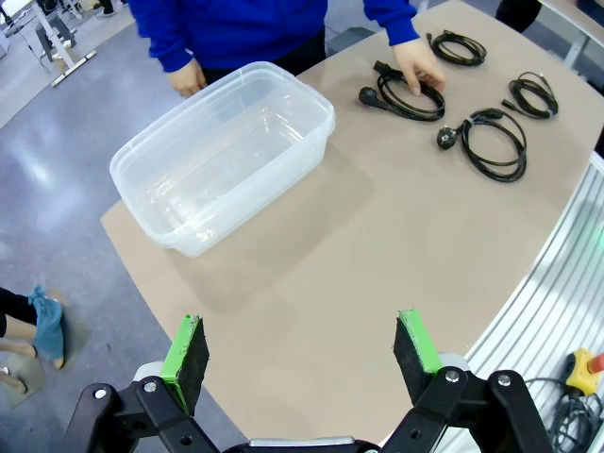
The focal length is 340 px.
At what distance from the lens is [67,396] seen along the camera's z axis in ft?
4.045

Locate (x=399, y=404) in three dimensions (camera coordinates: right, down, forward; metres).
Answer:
(0.137, 0.237, 0.419)

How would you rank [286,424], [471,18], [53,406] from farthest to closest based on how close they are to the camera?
[53,406] > [471,18] > [286,424]

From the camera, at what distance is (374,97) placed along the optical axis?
2.025 feet

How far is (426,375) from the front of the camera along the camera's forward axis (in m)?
0.098

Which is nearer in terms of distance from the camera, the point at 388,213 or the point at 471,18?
the point at 388,213

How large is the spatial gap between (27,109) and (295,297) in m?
3.104

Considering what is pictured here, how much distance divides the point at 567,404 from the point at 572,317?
0.196 m

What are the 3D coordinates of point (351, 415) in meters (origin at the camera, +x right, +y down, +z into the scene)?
(0.069, 0.249, 0.418)

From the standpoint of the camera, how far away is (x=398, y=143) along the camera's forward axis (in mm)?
596

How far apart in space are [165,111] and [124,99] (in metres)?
0.428

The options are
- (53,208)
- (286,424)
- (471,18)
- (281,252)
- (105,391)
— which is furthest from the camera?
(53,208)

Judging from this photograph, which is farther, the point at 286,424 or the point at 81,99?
the point at 81,99

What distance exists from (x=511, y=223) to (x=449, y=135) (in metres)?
0.191

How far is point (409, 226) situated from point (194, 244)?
13.08 inches

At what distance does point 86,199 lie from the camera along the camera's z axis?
1.683 meters

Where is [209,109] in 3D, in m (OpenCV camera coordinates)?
(-0.159, -0.213, 0.556)

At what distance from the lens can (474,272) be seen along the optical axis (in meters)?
0.489

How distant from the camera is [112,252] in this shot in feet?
5.031

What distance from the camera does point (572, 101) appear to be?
2.112ft

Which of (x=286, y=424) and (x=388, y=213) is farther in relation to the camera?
(x=388, y=213)

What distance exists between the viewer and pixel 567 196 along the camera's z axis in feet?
1.740

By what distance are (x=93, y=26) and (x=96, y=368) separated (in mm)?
3293
